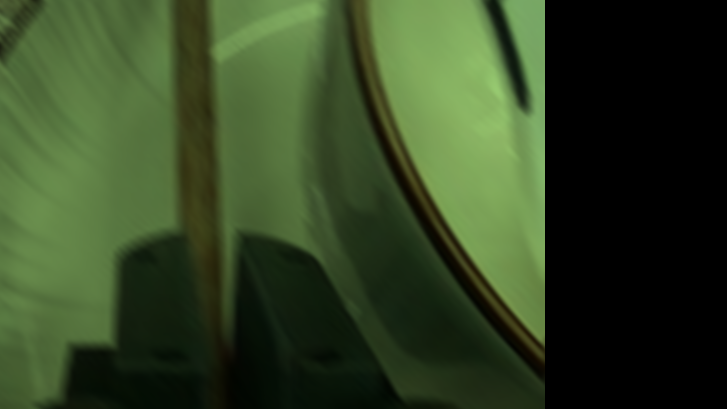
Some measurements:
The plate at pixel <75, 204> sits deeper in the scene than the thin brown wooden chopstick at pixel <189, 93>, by 2.4 cm.
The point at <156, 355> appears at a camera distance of 7.7 cm.
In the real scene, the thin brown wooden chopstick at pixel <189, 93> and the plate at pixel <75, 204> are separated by 3.6 cm, point to point.
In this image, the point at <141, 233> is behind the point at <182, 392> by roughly 6.9 cm.
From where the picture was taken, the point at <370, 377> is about 7.5 cm away.
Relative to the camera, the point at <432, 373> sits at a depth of 7.6 cm.
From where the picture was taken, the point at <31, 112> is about 13.3 cm away.
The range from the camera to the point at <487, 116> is 12.2 cm.
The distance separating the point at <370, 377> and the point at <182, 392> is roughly 1.7 cm.
